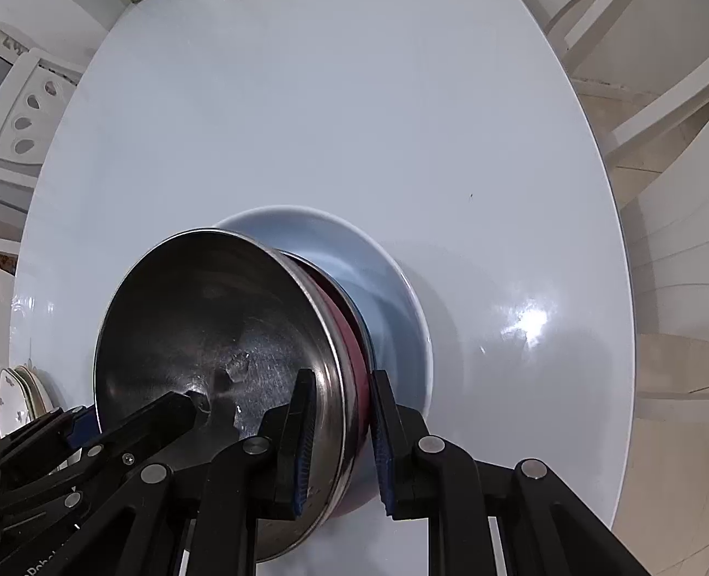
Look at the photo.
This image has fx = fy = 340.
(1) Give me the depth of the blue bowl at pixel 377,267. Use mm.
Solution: The blue bowl at pixel 377,267 sits about 156 millimetres away.
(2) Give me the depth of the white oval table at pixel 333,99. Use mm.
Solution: The white oval table at pixel 333,99 sits about 234 millimetres away.
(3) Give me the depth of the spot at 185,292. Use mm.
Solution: The spot at 185,292 sits about 136 millimetres away.
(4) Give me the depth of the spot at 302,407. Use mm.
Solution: The spot at 302,407 sits about 94 millimetres away.
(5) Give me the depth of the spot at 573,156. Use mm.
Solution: The spot at 573,156 sits about 188 millimetres away.
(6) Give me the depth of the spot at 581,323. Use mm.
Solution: The spot at 581,323 sits about 170 millimetres away.
